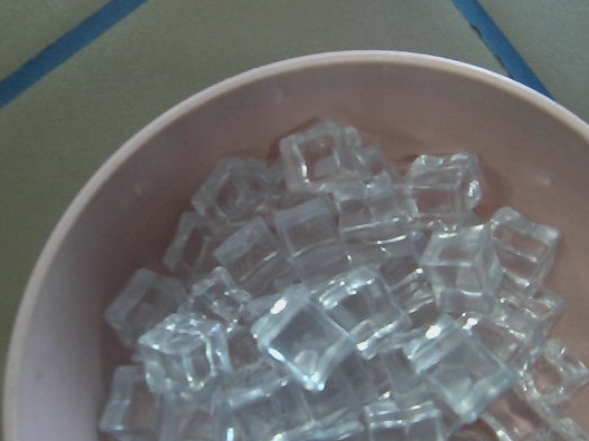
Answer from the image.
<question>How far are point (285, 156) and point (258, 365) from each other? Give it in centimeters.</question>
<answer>7 cm</answer>
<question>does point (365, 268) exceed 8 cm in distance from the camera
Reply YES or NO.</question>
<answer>YES</answer>
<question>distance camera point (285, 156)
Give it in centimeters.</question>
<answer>18 cm</answer>
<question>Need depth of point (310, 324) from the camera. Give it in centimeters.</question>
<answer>17 cm</answer>
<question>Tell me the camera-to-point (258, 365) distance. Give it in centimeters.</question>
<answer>18 cm</answer>
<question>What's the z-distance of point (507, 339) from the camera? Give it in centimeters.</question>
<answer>19 cm</answer>
